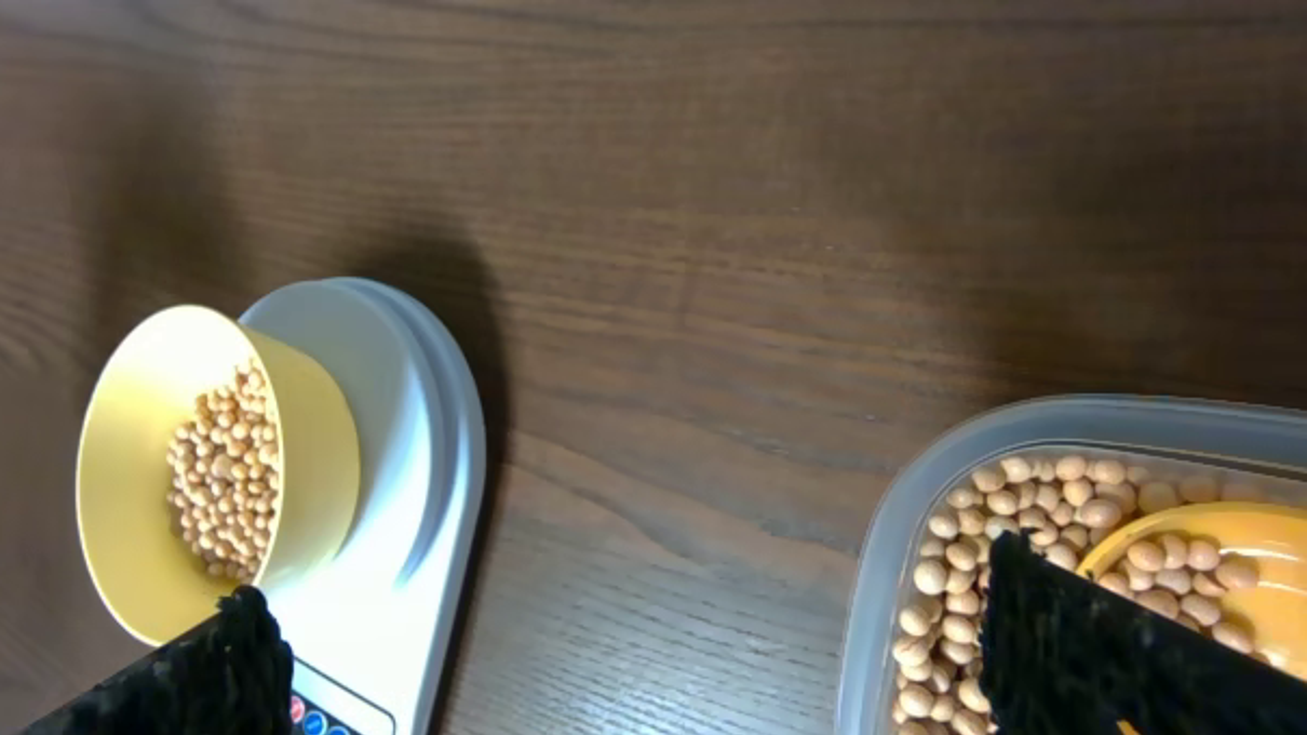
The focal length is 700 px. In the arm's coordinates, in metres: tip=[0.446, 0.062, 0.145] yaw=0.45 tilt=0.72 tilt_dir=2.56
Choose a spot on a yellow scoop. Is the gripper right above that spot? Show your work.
Yellow scoop: at (1221, 543)
Where the gripper would land: (800, 562)
Offset right in the picture ~ 0.094 m
Offset up in the picture ~ 0.011 m
Picture right, in the arm's axes = (cos(yaw), sin(yaw)) = (cos(0.45), sin(0.45)) = (0.900, 0.435)
Picture up, in the arm's axes = (-sin(yaw), cos(yaw)) = (-0.435, 0.900)
Move = offset right * picture right + offset up * picture up = 0.094 * (0.900, 0.435) + 0.011 * (-0.435, 0.900) = (0.080, 0.051) m
New position = tip + move = (0.446, 0.062) + (0.080, 0.051) = (0.526, 0.113) m
Length of the move = sqrt(0.080**2 + 0.051**2) = 0.095 m
Lined up (within 0.02 m)? 0.095 >= 0.02, so no
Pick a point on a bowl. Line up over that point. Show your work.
Bowl: at (130, 433)
Where the gripper would land: (800, 562)
Offset right in the picture ~ -0.247 m
Offset up in the picture ~ 0.045 m
Picture right, in the arm's axes = (cos(yaw), sin(yaw)) = (cos(0.45), sin(0.45)) = (0.900, 0.435)
Picture up, in the arm's axes = (-sin(yaw), cos(yaw)) = (-0.435, 0.900)
Move = offset right * picture right + offset up * picture up = -0.247 * (0.900, 0.435) + 0.045 * (-0.435, 0.900) = (-0.242, -0.067) m
New position = tip + move = (0.446, 0.062) + (-0.242, -0.067) = (0.204, -0.005) m
Length of the move = sqrt((-0.242)**2 + (-0.067)**2) = 0.251 m
Already lined up (within 0.02 m)? 0.251 >= 0.02, so no
